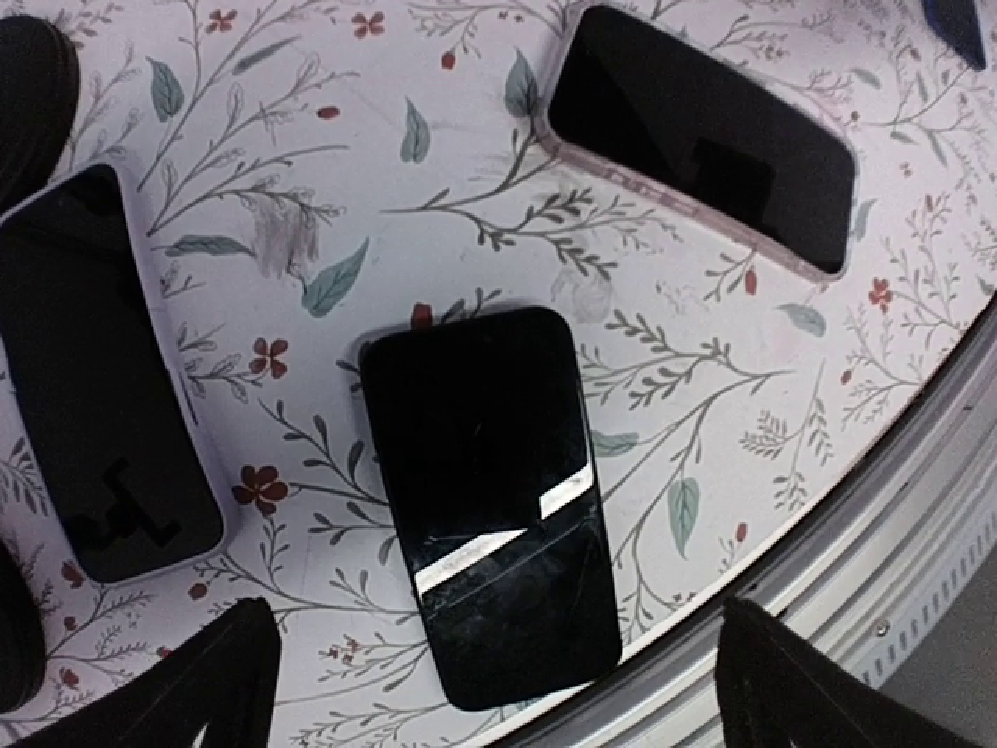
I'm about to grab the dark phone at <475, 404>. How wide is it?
71 mm wide.
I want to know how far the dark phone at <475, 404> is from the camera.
174 mm, roughly.
